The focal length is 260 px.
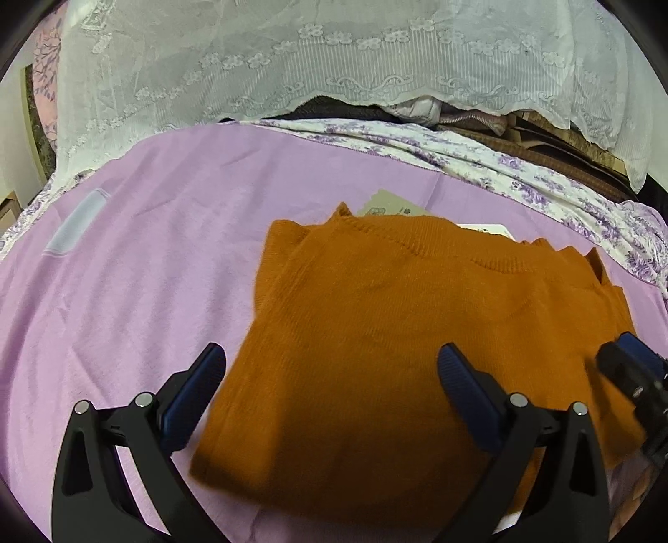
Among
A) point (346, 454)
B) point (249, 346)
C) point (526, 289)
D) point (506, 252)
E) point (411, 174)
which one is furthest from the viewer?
point (411, 174)

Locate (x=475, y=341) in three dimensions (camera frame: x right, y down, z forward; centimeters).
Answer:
(7.6, 3.5, 11.6)

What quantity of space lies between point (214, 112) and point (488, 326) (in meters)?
0.661

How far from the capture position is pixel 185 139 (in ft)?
1.217

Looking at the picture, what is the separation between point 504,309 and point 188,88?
709mm

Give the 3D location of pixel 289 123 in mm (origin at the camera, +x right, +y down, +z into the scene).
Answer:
(-73, -271, 400)

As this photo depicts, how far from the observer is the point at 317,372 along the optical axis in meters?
0.105

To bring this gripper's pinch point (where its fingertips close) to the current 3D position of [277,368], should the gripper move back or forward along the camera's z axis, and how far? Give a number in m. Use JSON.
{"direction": "back", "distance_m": 0.027}

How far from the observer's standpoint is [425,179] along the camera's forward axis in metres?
0.264

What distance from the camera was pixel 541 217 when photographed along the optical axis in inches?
8.76

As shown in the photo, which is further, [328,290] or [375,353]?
[328,290]

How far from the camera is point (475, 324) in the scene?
0.122 m

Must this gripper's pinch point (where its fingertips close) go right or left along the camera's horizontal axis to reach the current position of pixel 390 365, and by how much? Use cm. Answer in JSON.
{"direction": "right", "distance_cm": 2.8}

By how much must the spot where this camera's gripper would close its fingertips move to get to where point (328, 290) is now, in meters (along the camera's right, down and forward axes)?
(-0.001, -0.026, 0.006)

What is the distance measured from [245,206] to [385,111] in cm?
40.4

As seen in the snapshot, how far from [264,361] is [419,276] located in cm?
10.0

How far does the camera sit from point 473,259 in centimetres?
15.3

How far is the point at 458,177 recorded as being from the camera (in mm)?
275

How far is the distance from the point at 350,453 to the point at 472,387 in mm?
55

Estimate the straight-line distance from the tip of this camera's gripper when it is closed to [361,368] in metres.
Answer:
0.027

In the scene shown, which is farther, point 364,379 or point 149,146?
point 149,146

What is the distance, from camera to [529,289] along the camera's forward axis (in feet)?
0.440

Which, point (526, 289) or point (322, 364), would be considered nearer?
point (322, 364)

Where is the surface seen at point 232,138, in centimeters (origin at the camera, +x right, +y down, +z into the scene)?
(-15.7, -21.7, 35.0)

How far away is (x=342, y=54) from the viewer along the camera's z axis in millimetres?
374

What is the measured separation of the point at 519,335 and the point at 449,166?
0.243m

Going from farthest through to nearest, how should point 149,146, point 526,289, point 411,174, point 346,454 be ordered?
point 149,146, point 411,174, point 526,289, point 346,454
